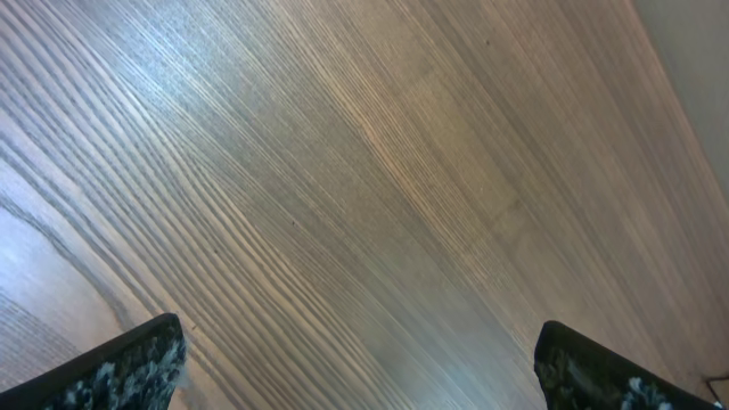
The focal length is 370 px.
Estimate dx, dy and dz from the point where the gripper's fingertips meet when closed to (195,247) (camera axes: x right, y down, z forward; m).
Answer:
(-0.132, -0.001, 0.193)

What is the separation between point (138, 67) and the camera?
27.1 cm

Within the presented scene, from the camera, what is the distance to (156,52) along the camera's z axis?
274 mm

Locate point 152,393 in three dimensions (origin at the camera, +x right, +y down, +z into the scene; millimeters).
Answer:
(-48, 42, 83)

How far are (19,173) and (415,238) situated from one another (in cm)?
30.6

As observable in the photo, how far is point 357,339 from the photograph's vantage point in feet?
1.107

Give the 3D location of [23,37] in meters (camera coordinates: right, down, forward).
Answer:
(-0.230, -0.114, 0.247)

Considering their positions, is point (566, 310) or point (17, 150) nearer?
point (17, 150)

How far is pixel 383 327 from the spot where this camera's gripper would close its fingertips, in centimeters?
26.4

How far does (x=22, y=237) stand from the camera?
9.90 inches

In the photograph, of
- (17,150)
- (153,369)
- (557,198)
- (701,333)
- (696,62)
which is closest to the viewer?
(153,369)

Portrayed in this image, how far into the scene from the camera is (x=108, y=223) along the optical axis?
26.8cm

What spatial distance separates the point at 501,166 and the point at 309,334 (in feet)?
0.830

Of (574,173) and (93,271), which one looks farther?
(574,173)

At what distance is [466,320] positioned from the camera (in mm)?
377

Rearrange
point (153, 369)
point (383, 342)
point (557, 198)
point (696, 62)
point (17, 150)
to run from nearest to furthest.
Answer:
point (153, 369) < point (17, 150) < point (383, 342) < point (557, 198) < point (696, 62)

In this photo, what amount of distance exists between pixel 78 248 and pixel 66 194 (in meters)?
0.040

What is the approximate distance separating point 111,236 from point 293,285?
0.463ft

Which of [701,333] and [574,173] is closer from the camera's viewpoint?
[574,173]

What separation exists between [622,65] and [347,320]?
17.26 inches

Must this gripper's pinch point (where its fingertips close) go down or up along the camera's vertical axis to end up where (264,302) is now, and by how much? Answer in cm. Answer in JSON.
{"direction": "down", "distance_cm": 4.7}

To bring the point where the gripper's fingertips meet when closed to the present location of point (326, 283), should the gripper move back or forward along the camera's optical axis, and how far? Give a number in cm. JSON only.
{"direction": "forward", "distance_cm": 23.0}

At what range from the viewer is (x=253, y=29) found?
297 mm

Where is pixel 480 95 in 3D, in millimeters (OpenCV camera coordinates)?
(116, -113, 373)

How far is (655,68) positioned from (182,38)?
538 millimetres

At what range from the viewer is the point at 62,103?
0.256 m

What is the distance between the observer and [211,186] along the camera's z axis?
0.291m
